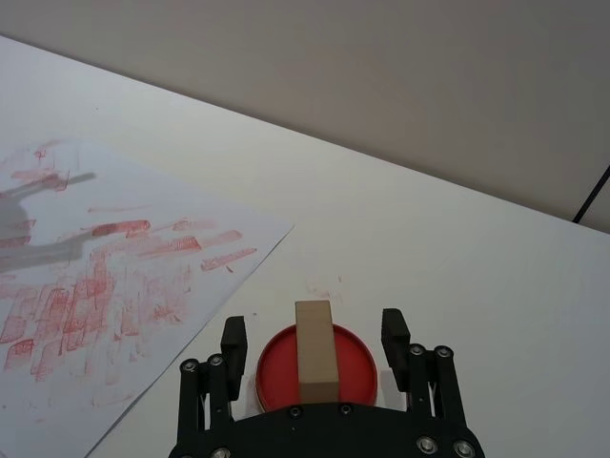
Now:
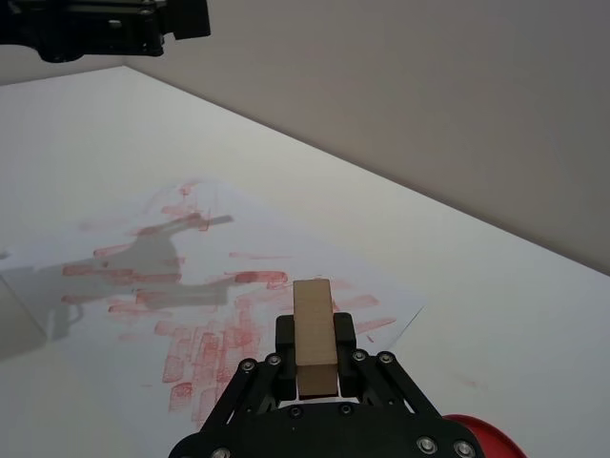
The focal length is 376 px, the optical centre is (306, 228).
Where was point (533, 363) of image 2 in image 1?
[385, 269]
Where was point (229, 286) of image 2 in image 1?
[84, 241]
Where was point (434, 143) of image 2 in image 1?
[299, 77]
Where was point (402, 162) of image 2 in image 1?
[276, 102]
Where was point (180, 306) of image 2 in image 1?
[27, 268]
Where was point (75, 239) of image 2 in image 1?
out of view
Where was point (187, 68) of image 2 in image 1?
[43, 23]
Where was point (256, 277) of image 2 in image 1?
[115, 228]
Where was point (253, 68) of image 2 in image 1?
[113, 16]
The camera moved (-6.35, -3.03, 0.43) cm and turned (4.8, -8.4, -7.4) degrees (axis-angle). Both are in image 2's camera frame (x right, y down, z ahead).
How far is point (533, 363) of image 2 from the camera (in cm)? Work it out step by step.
Match in image 1: (385, 269)
Lens distortion: small
Without the rotation = (385, 269) rotated by (-4.8, 8.4, 7.4) degrees = (438, 318)
Disparity in x = 438 - 533 = -95 px
Pixels from centre = 438 - 306 = 132 px
Depth = (focal length × move right - pixels from centre × move ahead) / disparity = (376 × (-6.35) - 132 × 0.43) / (-95) = (-2387.6 - 56.76) / (-95) = -2444.36 / (-95) = 25.7 cm
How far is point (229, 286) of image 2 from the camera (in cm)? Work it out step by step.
Match in image 1: (84, 241)
Lens distortion: small
Without the rotation = (84, 241) rotated by (-4.8, 8.4, 7.4) degrees = (150, 247)
Disparity in x = 150 - 229 = -79 px
Pixels from centre = 150 - 306 = -156 px
Depth = (focal length × move right - pixels from centre × move ahead) / disparity = (376 × (-6.35) - (-156) × 0.43) / (-79) = (-2387.6 - (-67.08)) / (-79) = -2320.52 / (-79) = 29.4 cm
